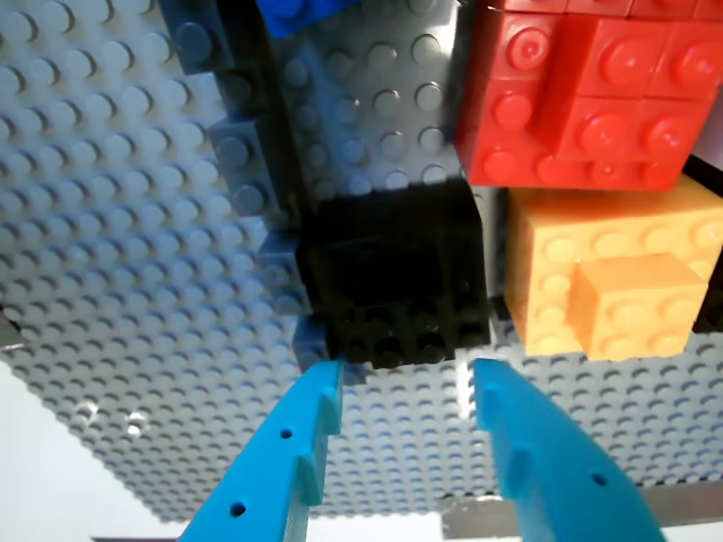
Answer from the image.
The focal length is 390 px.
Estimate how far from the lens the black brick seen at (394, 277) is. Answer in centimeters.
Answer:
8.1cm
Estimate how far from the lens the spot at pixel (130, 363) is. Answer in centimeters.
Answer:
11.9cm
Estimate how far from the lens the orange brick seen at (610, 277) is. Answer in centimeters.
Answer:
6.7cm
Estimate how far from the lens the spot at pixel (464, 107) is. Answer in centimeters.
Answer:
7.1cm
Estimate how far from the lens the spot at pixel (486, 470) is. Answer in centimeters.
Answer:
14.7cm
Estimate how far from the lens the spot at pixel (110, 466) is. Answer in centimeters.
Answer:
15.5cm
